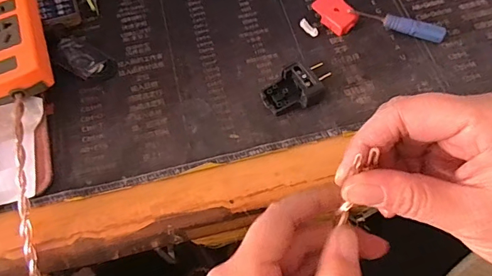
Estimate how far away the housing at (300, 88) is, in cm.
35.6
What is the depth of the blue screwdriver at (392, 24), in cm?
38.6
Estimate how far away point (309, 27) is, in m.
0.393
